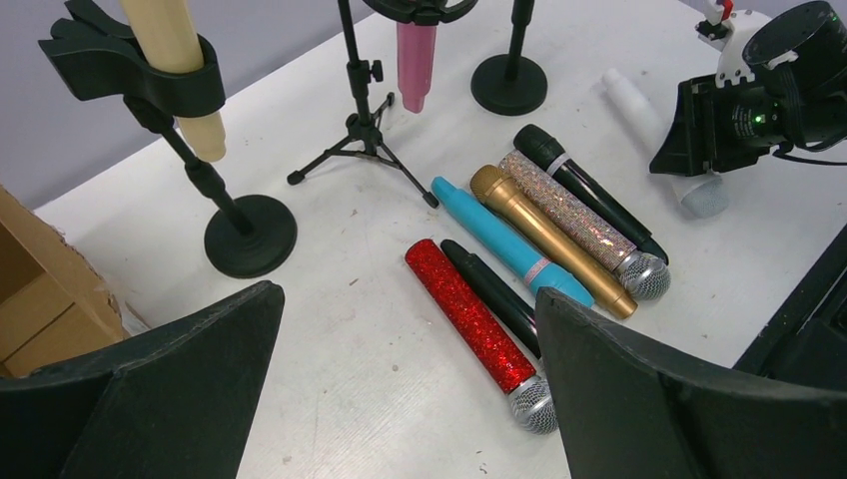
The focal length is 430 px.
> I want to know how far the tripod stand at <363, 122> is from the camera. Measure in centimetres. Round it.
approximately 50 cm
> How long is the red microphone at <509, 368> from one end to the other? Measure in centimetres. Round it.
approximately 23 cm
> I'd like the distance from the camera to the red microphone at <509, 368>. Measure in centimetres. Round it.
approximately 42 cm
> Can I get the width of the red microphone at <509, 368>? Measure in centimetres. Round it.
approximately 4 cm
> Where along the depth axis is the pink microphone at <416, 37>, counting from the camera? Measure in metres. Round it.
approximately 0.34 m
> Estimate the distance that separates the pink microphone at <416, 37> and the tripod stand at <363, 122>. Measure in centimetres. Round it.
approximately 17 cm
